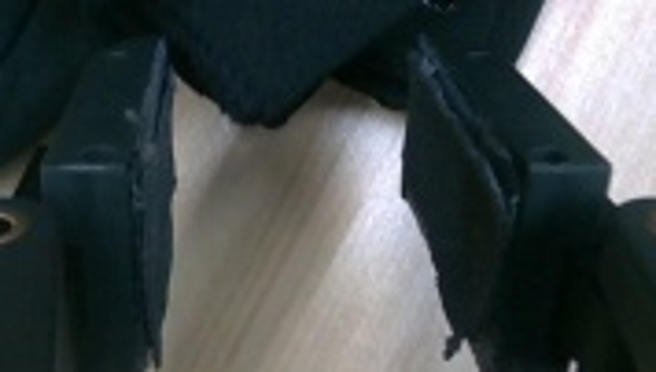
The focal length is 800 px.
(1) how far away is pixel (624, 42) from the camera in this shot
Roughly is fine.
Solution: ~137 mm
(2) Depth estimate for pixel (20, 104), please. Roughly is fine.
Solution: ~105 mm
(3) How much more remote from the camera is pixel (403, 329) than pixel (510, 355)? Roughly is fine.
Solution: ~42 mm
